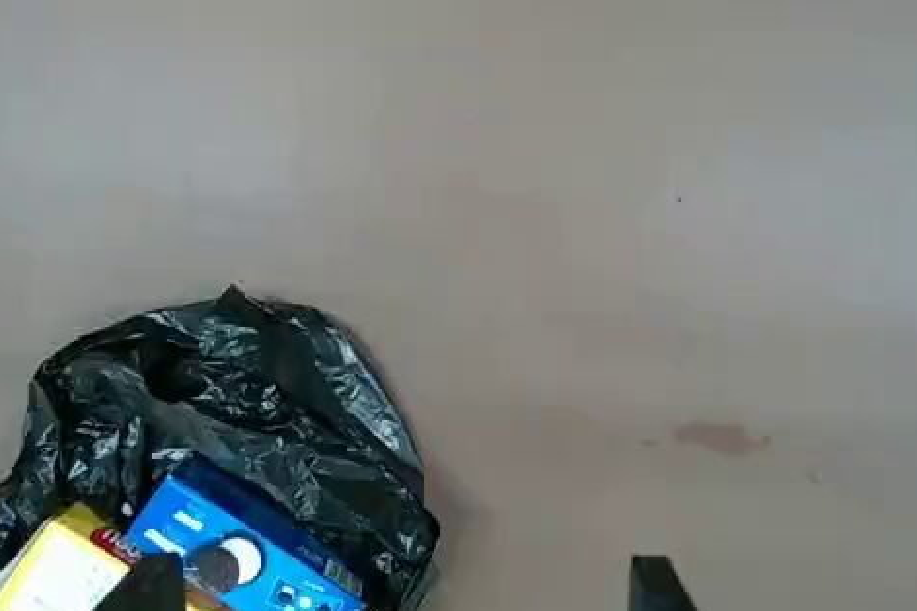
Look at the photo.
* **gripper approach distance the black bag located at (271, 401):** 0.347 m.
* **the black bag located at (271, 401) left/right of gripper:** Left.
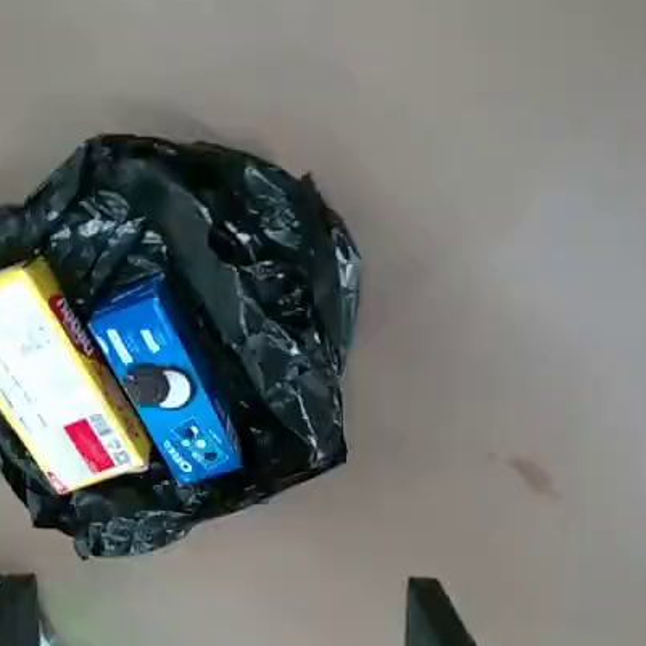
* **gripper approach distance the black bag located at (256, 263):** 0.287 m.
